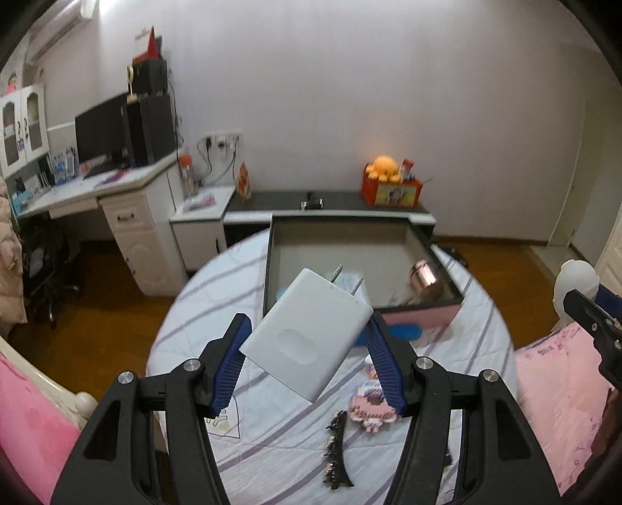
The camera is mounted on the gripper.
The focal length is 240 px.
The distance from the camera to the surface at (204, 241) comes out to 1.201 m.
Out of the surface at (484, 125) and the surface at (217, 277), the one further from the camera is the surface at (484, 125).
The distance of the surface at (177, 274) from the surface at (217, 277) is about 0.996 m.
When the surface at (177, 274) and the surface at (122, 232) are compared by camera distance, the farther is the surface at (177, 274).
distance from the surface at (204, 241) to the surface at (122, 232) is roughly 0.459 m
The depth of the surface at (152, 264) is 1.090 m.
